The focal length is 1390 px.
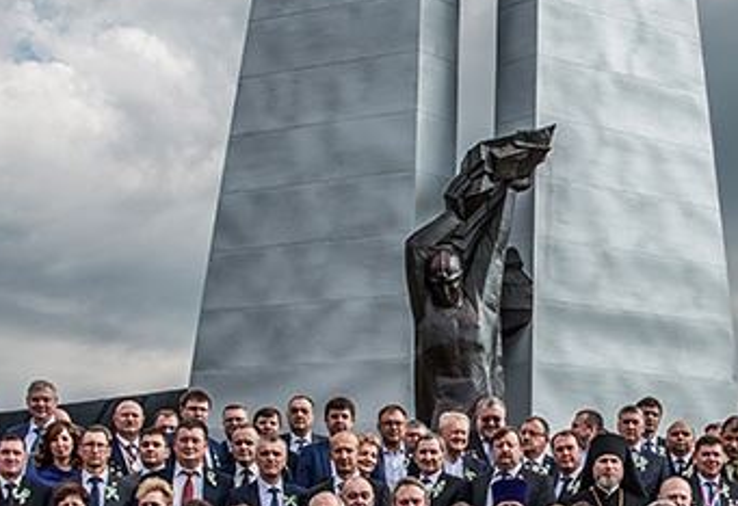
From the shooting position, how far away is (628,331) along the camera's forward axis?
1477 centimetres

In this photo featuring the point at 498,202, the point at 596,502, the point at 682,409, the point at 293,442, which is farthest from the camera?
the point at 682,409

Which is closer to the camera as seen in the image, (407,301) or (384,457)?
(384,457)

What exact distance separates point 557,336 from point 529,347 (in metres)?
0.37

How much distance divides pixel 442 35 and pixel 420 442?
8922mm

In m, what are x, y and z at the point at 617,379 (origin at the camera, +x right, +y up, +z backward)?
(2.63, -1.33, -14.54)

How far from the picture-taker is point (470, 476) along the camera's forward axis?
298 inches

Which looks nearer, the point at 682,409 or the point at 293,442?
the point at 293,442

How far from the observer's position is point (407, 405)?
1459 cm

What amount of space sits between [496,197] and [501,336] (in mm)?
1324

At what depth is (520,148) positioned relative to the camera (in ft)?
40.5

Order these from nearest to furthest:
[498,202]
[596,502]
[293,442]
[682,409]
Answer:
1. [596,502]
2. [293,442]
3. [498,202]
4. [682,409]

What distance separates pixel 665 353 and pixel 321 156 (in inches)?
170

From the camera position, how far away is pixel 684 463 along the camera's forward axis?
814 centimetres

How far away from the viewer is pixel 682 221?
15375 mm

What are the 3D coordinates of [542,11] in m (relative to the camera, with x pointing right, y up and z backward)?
(1.91, 2.64, -15.45)

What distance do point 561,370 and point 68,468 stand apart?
777cm

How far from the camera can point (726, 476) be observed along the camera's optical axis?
7980mm

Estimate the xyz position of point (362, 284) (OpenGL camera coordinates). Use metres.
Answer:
(-0.06, -0.34, -14.89)

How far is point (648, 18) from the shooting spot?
15911 millimetres

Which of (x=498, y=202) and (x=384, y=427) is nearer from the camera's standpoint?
(x=384, y=427)

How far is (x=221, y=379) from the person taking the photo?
15.4m

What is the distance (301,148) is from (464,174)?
11.5ft
